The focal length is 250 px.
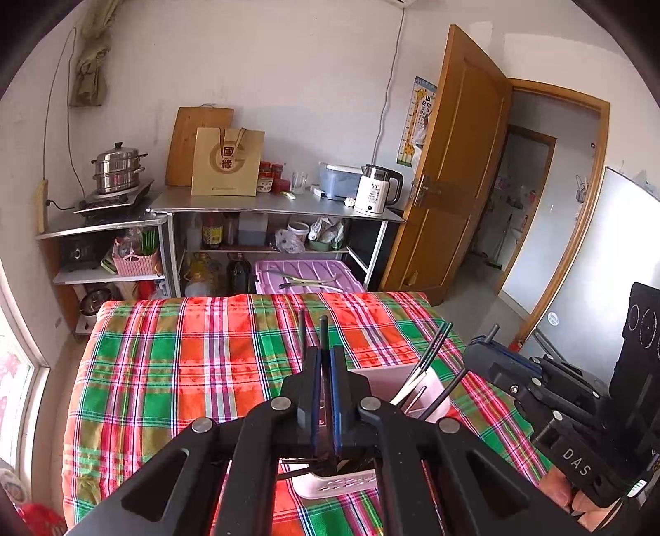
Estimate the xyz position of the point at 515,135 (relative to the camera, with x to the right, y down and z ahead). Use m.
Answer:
(2.344, -1.905, 2.053)

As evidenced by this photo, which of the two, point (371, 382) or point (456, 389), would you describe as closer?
point (371, 382)

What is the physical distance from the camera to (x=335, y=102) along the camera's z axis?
1166mm

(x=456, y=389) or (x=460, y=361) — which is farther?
(x=460, y=361)

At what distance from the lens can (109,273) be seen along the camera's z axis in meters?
0.828

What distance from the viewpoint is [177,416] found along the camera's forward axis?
0.865ft

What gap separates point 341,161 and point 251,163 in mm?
611

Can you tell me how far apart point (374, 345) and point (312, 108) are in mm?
1320

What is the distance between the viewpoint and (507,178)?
8.739ft

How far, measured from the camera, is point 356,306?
0.557 m

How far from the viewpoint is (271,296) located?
20.76 inches

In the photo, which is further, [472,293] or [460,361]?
[472,293]

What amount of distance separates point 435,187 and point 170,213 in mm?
1295

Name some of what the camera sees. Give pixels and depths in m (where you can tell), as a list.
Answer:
- open wooden door (454, 165): 1.186 m
- plaid tablecloth (186, 351): 0.359 m
- steamer pot (118, 167)
- steel counter (281, 206): 1.042 m
- kettle (378, 190): 1.098 m
- dark chopstick (324, 330)

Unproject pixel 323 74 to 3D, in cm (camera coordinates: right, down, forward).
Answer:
(-1.9, -119.8, 104.3)

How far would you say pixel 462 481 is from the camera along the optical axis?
43mm

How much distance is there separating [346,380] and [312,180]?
1482 mm

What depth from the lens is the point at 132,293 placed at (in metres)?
1.103
